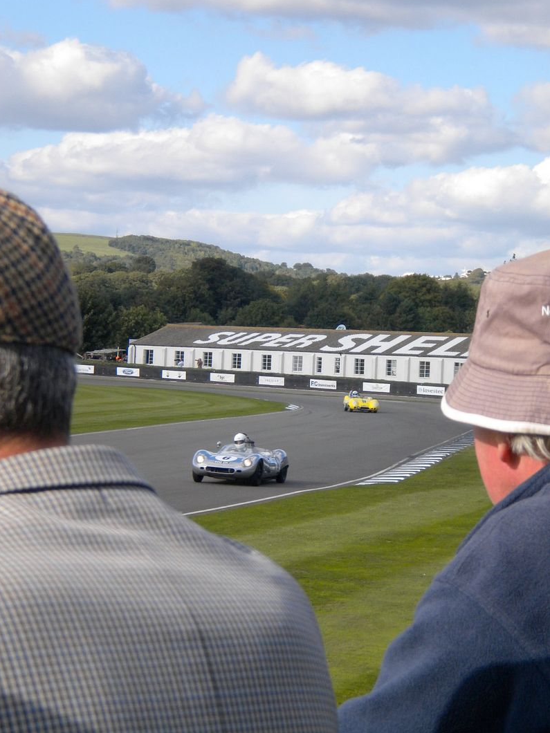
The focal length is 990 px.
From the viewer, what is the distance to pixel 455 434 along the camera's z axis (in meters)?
44.1

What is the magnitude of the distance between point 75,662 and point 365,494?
22.1m

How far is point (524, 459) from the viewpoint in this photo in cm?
250

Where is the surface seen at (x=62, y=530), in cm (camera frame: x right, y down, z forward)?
(-34, 26, 158)

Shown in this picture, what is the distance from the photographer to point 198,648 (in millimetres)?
1539

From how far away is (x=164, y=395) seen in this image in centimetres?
6309

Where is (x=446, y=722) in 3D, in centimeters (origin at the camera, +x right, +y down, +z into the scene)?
(36, 75, 207)

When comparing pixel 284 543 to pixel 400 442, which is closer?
pixel 284 543

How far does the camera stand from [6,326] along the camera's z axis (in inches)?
67.5

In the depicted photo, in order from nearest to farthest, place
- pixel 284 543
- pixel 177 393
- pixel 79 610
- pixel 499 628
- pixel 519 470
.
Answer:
pixel 79 610
pixel 499 628
pixel 519 470
pixel 284 543
pixel 177 393

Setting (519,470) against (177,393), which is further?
(177,393)

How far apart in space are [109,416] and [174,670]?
44794 millimetres

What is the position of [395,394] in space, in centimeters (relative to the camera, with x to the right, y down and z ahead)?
(884, 206, 7245)

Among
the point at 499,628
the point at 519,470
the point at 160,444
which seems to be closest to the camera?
the point at 499,628

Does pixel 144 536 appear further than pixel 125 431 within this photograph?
No

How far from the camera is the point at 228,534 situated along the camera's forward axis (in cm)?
1686

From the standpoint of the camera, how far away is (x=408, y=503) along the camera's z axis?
2165 cm

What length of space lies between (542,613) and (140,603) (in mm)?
918

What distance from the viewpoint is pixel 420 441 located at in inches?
1560

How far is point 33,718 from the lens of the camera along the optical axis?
1.37 meters

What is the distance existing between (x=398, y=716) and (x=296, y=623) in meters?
0.56

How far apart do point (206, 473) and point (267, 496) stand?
238 centimetres

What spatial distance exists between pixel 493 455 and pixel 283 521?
1612 cm
